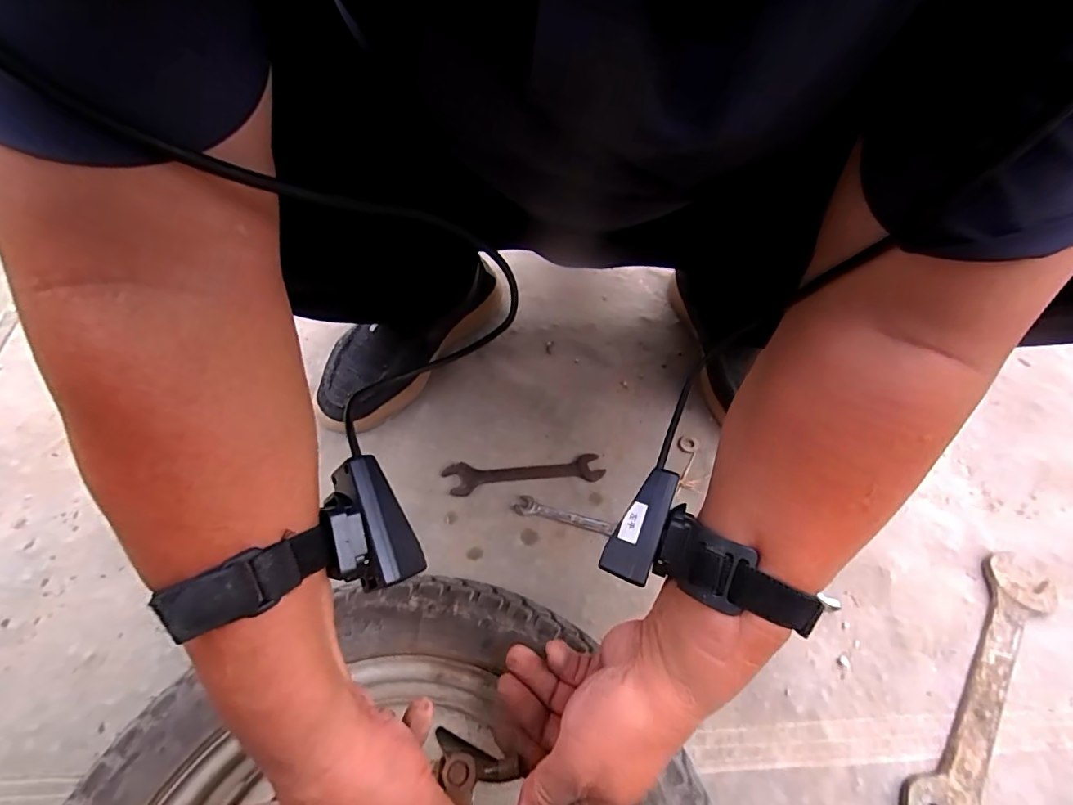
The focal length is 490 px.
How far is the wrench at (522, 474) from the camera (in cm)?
51.2
